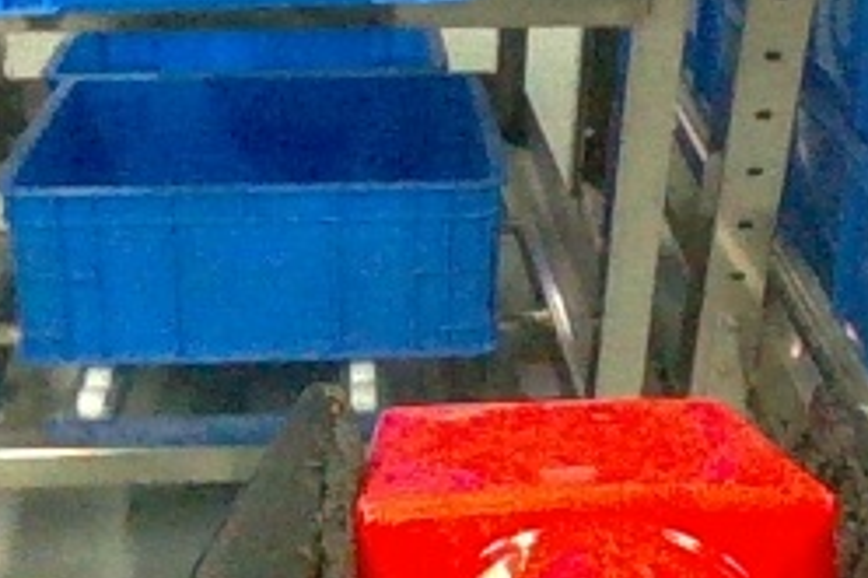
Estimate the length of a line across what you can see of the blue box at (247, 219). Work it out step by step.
Physical span ≈ 40.4 cm
Endpoints: (9, 222), (499, 216)
Span in pixels = √((499 - 9)² + (222 - 216)²) = 490 px
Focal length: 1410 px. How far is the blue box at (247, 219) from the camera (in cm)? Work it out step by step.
Depth = focal length · physical span / span in pixels = 1410 · 40.4 / 490 = 116.3 cm
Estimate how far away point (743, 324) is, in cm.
114.0
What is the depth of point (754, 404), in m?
1.159
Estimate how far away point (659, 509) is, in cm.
8.3
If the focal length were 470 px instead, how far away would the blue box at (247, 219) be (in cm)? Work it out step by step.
Depth = focal length · physical span / span in pixels = 470 · 40.4 / 490 = 38.8 cm
